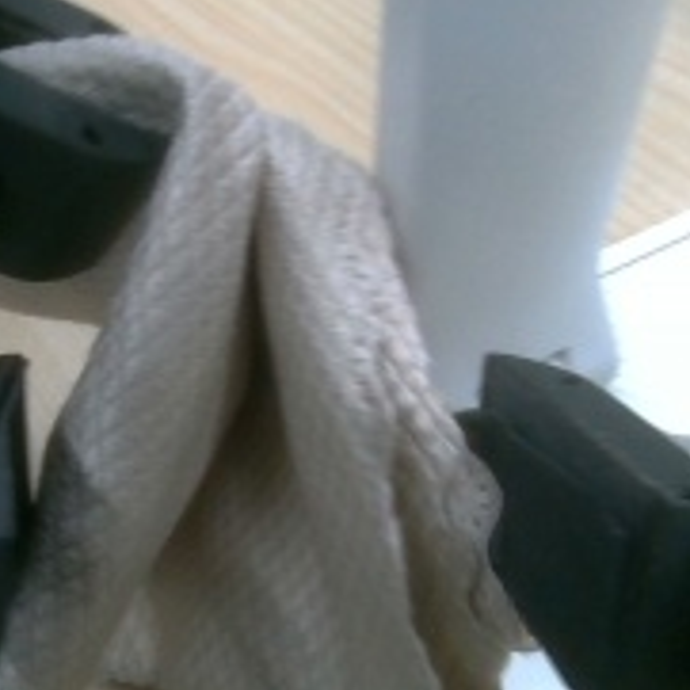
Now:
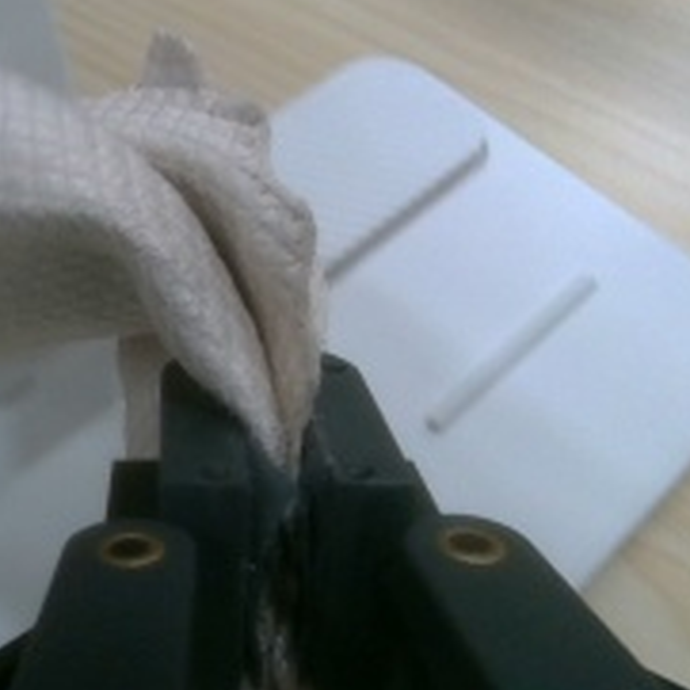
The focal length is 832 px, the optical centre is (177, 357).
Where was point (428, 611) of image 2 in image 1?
on the gripper
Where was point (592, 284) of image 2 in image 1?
out of view
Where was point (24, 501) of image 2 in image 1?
hidden
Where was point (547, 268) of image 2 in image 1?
out of view
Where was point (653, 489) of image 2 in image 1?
out of view
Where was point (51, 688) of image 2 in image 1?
on the gripper
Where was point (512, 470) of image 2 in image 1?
out of view
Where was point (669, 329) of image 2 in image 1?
out of view
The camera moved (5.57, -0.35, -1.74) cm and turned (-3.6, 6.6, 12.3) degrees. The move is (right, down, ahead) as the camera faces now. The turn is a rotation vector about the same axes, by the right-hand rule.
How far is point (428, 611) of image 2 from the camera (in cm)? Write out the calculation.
Match in image 1: it moves with the camera, so can't triangulate
Depth by eye ≈ 6.4 cm
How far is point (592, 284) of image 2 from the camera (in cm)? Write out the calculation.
Match in image 1: out of view, so can't triangulate
Depth by eye ≈ 18.3 cm
